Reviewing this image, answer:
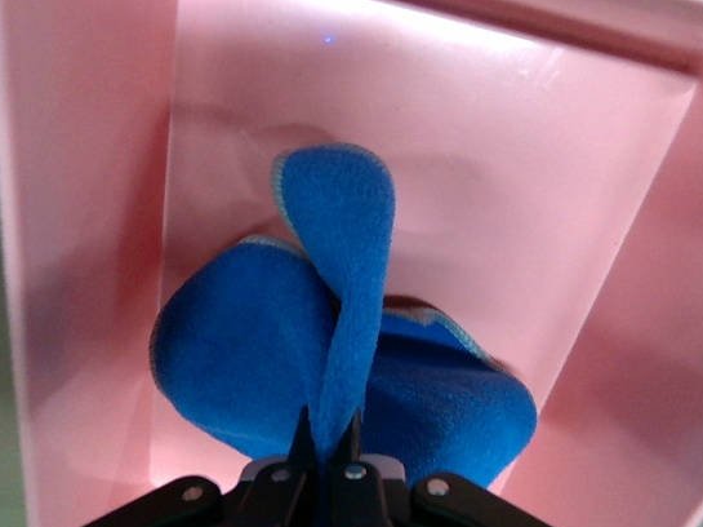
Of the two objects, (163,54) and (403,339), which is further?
(403,339)

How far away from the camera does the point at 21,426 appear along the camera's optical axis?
0.165 metres

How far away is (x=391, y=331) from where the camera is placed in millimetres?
245

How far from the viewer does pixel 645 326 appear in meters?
0.220

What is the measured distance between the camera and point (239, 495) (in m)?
0.118

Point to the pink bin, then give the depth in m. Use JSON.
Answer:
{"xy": [568, 195], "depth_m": 0.233}

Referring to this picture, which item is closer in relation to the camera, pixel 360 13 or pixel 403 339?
pixel 360 13

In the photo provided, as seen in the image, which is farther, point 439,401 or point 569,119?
point 569,119

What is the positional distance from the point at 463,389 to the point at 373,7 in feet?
0.516

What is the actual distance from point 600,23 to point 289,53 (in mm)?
119

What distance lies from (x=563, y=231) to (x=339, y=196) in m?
0.129

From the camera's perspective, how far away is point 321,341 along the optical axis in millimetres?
164

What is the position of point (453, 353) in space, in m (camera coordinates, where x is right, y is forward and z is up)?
(0.051, 0.249, -0.045)

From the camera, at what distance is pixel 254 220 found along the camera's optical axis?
0.234 metres

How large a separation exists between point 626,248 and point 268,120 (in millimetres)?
180

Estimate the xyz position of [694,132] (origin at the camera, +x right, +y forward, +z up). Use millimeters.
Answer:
(147, 207, 56)

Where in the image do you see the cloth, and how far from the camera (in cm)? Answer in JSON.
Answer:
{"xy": [337, 350], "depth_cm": 14.3}

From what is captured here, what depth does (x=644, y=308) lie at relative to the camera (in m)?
0.222

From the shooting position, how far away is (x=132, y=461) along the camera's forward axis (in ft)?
0.899
